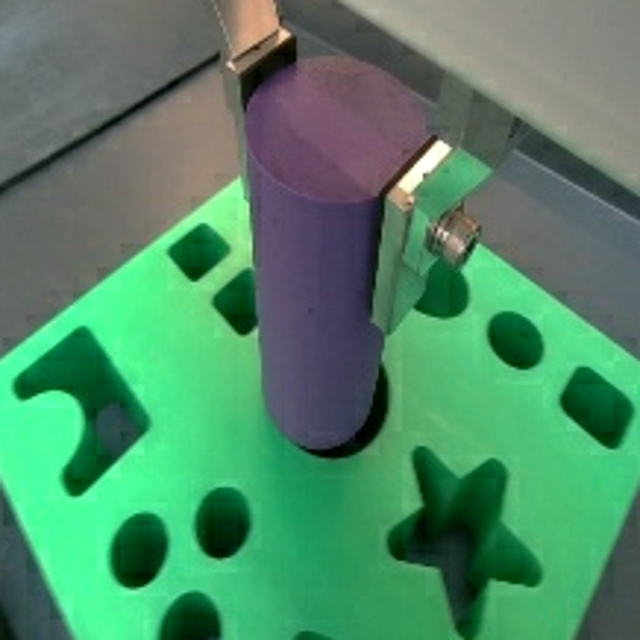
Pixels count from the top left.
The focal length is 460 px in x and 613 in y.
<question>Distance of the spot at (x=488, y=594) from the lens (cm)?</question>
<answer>16.2 cm</answer>
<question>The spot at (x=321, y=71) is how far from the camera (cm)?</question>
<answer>13.5 cm</answer>
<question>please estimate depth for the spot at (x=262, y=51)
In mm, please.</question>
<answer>132 mm</answer>
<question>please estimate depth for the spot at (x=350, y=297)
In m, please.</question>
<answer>0.131 m</answer>
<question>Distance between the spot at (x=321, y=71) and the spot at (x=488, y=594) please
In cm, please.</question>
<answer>14.3 cm</answer>
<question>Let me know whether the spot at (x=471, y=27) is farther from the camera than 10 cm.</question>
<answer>no</answer>
